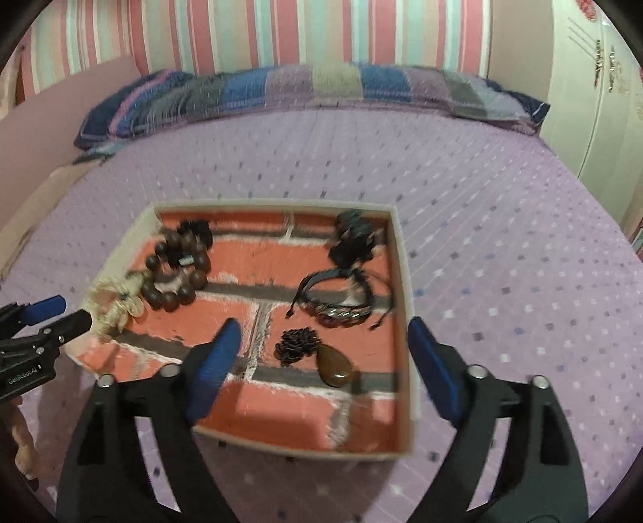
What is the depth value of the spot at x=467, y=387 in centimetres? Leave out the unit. 6.5
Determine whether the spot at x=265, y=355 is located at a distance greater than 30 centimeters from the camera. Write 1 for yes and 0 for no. 0
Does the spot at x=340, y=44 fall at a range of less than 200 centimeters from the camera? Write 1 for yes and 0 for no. 1
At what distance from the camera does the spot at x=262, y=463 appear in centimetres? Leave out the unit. 13.0
